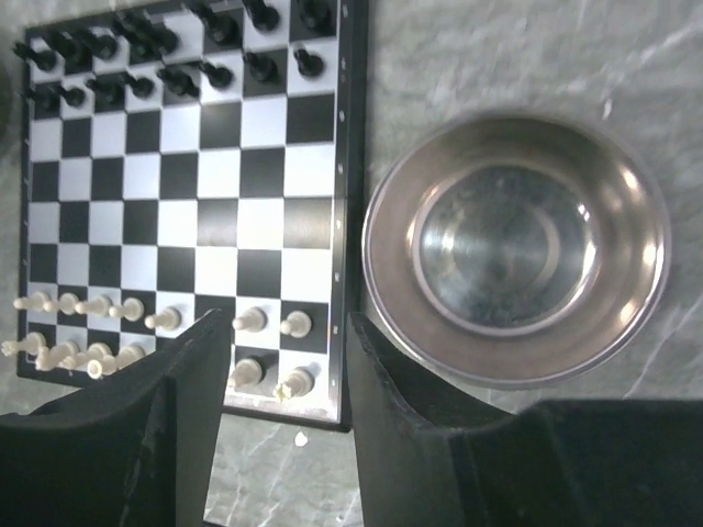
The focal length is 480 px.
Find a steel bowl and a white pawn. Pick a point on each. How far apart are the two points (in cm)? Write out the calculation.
Steel bowl: at (516, 227), depth ≈ 26.5 cm
White pawn: at (297, 324), depth ≈ 28.5 cm
Offset in the image plane ≈ 13.5 cm
Depth offset = 28.5 − 26.5 = 2.0 cm
Straight-line distance = √(offset in the image plane² + depth offset²) = √(13.5² + 2.0²) = 13.6 cm
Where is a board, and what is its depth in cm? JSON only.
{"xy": [193, 192], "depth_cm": 32.2}
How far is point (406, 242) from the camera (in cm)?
28.0
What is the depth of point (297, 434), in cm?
31.5
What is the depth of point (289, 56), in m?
0.298
